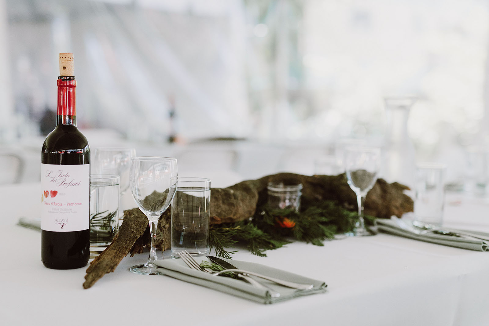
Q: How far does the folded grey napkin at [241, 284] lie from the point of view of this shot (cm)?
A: 94.7 cm
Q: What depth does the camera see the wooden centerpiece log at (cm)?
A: 127.7 cm
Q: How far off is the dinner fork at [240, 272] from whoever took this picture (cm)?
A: 99.2 cm
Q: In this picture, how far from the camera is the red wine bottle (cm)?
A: 103.1 cm
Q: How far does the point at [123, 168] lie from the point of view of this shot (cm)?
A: 138.5 cm
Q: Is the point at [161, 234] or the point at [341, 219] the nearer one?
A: the point at [161, 234]
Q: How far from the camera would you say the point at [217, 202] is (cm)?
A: 124.3 cm
